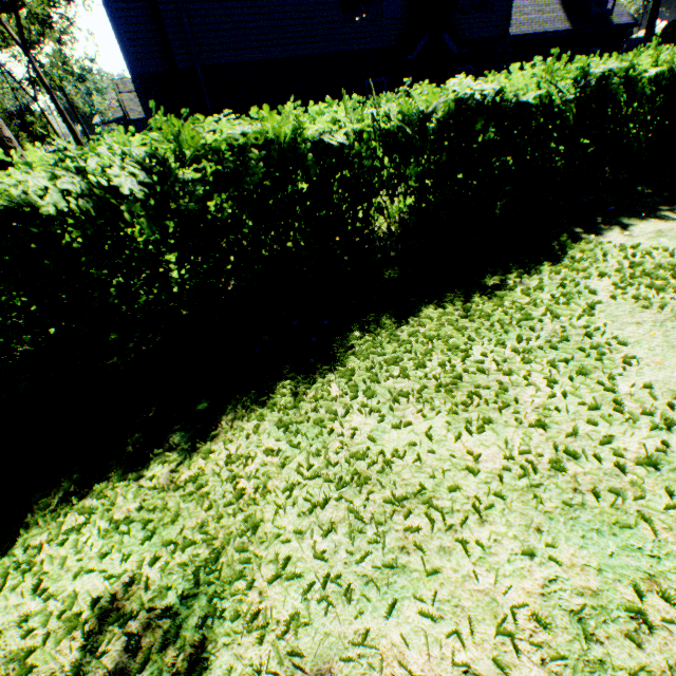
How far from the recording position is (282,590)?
7.41 feet

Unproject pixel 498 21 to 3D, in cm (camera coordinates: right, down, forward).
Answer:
(731, -1445, 1544)

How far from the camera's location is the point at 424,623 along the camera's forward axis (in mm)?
2000

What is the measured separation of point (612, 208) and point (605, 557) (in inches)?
260

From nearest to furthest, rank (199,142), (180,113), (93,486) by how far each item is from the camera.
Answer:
(93,486), (199,142), (180,113)

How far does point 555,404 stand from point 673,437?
2.69 feet

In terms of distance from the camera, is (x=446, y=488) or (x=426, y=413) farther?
(x=426, y=413)

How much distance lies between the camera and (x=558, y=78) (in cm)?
655

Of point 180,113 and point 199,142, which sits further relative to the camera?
point 180,113

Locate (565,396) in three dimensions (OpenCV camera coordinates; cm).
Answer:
(210, 54, 311)

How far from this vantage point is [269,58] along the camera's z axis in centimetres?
1188

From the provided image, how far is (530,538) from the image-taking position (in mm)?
2270

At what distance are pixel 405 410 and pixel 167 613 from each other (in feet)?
7.44

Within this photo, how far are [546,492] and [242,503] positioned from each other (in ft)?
7.74

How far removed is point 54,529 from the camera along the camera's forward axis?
2.83m

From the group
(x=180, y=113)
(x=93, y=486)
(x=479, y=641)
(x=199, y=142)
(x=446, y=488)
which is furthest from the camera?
(x=180, y=113)

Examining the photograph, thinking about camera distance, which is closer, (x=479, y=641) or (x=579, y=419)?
(x=479, y=641)

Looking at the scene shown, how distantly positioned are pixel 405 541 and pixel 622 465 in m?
1.73

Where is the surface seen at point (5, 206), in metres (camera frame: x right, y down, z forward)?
(-3.30, -1.31, 3.36)

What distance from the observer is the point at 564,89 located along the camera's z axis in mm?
6648

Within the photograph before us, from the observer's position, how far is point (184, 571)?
245cm

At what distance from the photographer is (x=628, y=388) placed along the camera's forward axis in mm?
3154

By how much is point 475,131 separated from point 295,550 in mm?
6728
